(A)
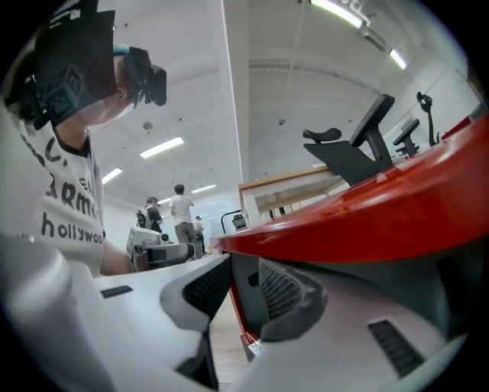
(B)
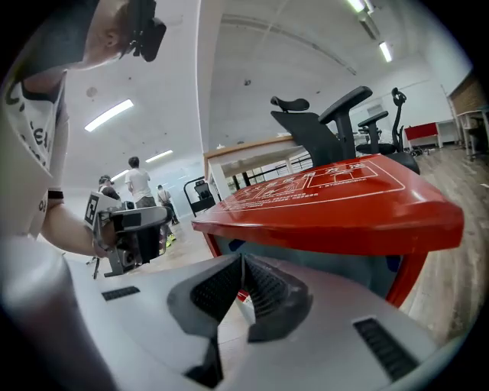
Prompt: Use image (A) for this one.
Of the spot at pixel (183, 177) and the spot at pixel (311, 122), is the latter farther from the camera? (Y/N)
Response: N

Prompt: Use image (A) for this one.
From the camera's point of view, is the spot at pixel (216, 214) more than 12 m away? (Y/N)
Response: N

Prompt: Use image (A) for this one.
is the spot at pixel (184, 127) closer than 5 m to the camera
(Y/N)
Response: Y

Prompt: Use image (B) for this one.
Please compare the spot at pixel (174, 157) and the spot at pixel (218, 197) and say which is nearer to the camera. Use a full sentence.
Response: Looking at the spot at pixel (174, 157) and the spot at pixel (218, 197), the camera sits closer to the spot at pixel (218, 197).

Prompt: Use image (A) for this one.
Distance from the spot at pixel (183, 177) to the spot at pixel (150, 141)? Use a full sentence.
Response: The distance of the spot at pixel (150, 141) from the spot at pixel (183, 177) is about 2.55 m.

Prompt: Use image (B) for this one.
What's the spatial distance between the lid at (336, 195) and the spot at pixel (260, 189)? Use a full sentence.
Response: The actual distance between the lid at (336, 195) and the spot at pixel (260, 189) is close to 0.16 m.

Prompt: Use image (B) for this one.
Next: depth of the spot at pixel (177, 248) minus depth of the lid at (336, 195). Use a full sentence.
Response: The depth gap between the lid at (336, 195) and the farther spot at pixel (177, 248) is 1.45 m.

